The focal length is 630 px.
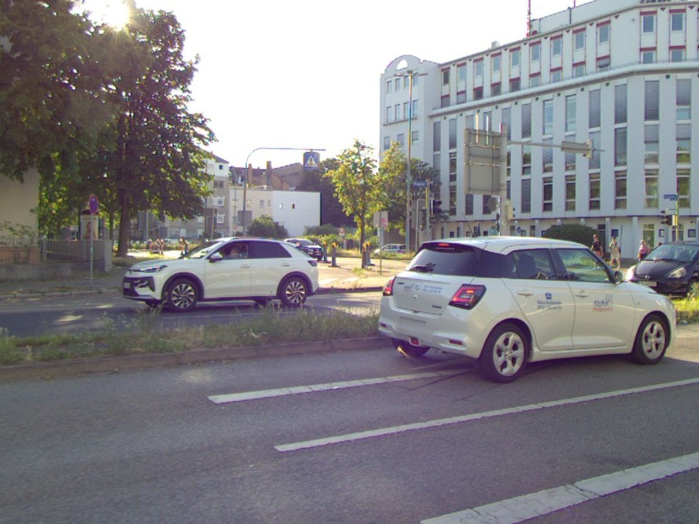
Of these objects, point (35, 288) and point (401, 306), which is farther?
point (35, 288)

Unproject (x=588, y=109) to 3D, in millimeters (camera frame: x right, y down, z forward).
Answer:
(21518, -13273, 57901)

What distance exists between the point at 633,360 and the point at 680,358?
63cm

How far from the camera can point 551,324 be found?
23.3ft

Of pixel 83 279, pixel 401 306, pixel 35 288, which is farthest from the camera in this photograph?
pixel 83 279

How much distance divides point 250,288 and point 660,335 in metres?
8.15

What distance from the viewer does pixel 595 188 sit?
197 feet

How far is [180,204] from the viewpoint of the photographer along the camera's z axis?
1563 inches

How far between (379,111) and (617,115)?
29949 millimetres

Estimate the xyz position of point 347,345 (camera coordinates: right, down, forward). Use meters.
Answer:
(-0.04, 1.03, 8.27)

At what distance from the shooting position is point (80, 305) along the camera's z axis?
13224 millimetres

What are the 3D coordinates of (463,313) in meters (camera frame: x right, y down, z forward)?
(1.15, 0.50, 6.50)

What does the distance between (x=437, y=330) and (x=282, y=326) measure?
2.37 metres

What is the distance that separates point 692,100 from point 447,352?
5551cm

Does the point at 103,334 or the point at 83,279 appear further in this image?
the point at 83,279

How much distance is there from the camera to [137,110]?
38.3m

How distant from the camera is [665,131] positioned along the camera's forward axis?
2140 inches

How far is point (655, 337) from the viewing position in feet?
26.5

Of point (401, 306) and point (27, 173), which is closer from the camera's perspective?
point (401, 306)

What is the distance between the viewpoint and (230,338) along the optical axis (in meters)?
7.76

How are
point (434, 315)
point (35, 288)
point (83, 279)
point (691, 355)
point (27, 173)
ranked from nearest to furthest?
point (434, 315), point (691, 355), point (35, 288), point (83, 279), point (27, 173)

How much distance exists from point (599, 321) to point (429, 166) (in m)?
62.2

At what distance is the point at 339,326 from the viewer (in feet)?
28.0
